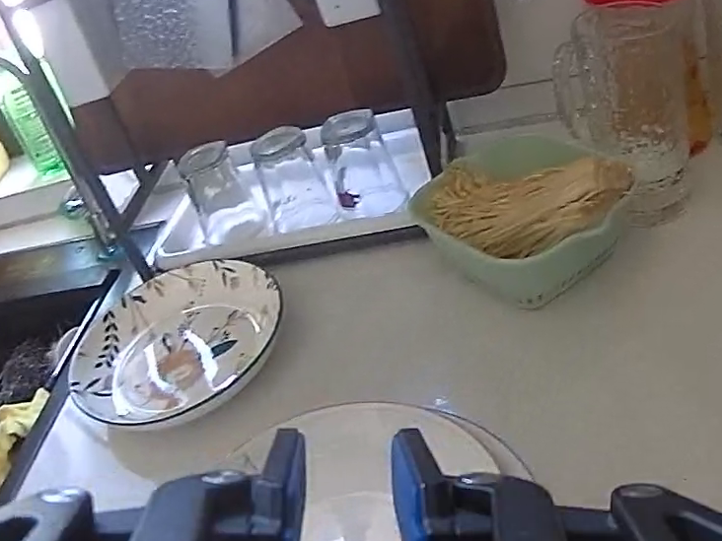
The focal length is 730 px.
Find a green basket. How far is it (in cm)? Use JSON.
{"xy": [530, 282], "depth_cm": 46.5}
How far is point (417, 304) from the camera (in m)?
0.540
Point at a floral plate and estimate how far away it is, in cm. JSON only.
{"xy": [184, 335], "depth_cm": 59.2}
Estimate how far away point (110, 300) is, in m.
0.685
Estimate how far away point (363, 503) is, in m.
0.404
